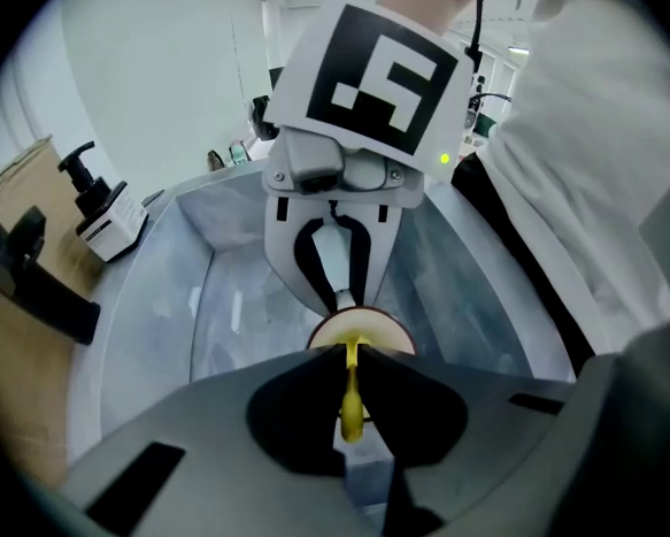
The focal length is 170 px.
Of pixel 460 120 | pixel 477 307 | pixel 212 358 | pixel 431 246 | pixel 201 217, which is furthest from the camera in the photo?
pixel 201 217

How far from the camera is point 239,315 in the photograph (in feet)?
0.784

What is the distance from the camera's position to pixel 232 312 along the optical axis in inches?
9.56

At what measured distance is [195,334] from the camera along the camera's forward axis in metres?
0.225

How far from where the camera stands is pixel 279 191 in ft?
0.362

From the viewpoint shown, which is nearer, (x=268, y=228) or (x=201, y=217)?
(x=268, y=228)

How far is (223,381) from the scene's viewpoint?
0.138ft

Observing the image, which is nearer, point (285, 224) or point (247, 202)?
point (285, 224)

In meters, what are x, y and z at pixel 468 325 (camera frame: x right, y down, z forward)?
(0.120, 0.054, 0.129)

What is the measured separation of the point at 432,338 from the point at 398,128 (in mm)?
222

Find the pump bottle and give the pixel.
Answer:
(106, 214)

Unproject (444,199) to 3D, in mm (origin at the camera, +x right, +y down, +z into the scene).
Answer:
(113, -72, 152)

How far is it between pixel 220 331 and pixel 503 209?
1.238ft

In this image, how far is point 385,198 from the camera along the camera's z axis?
0.378 feet

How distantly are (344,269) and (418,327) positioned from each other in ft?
0.434

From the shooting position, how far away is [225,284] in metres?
0.270

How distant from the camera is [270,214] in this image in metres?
0.117

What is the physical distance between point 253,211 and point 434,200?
261mm
